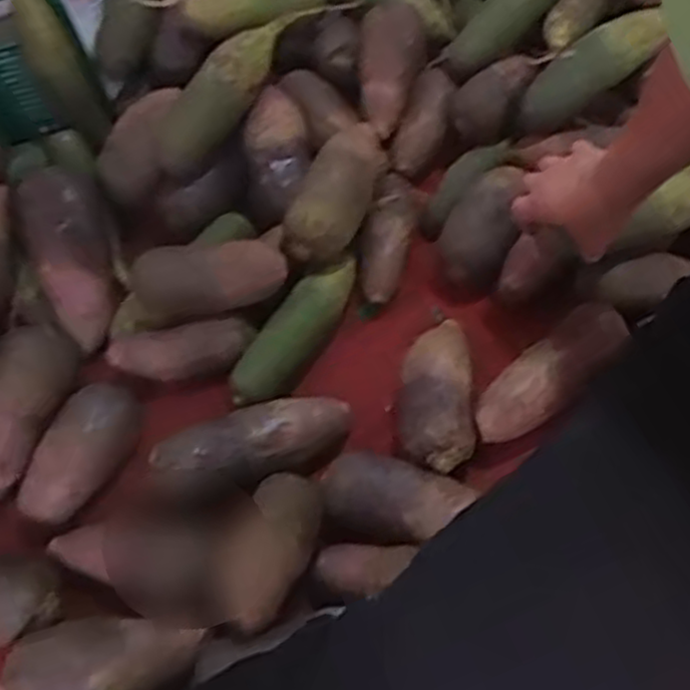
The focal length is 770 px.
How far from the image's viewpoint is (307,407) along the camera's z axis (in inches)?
27.65

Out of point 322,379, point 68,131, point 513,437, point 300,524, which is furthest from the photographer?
point 68,131

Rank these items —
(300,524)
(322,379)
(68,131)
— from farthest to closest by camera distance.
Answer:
(68,131) > (322,379) > (300,524)

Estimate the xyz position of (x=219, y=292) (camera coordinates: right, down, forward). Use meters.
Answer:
(-0.123, -0.051, 0.755)

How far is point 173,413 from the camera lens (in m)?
0.768

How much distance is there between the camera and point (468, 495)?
0.637 m

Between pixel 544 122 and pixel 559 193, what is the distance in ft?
0.692

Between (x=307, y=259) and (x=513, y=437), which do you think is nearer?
(x=513, y=437)

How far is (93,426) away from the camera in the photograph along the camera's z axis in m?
0.709

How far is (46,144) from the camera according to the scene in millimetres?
893

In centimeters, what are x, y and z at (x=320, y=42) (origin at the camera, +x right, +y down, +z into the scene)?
(-3.0, -37.2, 95.5)

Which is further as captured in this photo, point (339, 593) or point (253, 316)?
point (253, 316)

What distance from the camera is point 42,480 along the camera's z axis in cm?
68.3

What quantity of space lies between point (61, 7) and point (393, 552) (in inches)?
26.56

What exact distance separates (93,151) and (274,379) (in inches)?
14.33

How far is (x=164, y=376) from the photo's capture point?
764mm

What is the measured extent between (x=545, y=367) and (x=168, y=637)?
0.390 meters

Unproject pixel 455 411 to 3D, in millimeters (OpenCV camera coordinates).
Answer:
(97, 58, 668)

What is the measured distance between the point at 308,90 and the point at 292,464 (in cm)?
44.5

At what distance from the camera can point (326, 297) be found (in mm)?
785

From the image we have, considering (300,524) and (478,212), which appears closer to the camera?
(300,524)

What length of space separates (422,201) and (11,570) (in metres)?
0.521

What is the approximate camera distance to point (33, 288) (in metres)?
0.831
